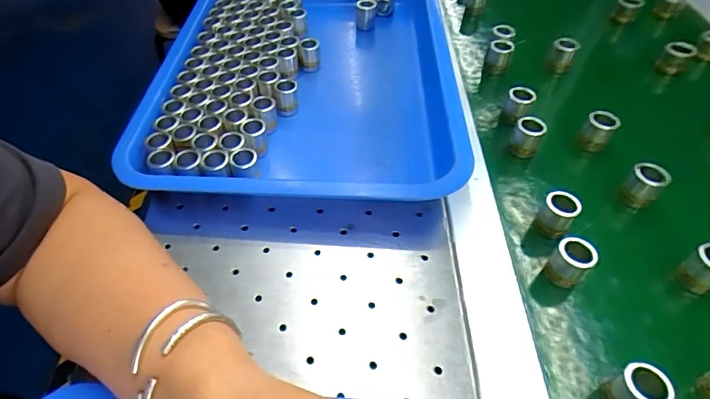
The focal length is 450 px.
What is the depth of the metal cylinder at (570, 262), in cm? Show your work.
Opposite edges: (586, 240), (556, 286)
Physical size ~ 3.8 cm
Size in pixels = sqrt((586 - 556)**2 + (286 - 240)**2) = 55 px
Depth = focal length * physical size / size in pixels = 450 * 3.8 / 55 = 31.1 cm
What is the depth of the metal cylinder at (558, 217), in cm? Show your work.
Opposite edges: (570, 192), (545, 236)
Physical size ~ 3.7 cm
Size in pixels = sqrt((570 - 545)**2 + (236 - 192)**2) = 51 px
Depth = focal length * physical size / size in pixels = 450 * 3.7 / 51 = 32.6 cm
